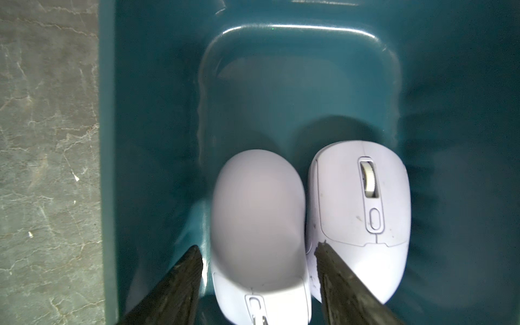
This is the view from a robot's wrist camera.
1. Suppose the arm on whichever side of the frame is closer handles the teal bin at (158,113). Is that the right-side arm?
no
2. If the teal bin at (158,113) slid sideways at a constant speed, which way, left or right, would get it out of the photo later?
right
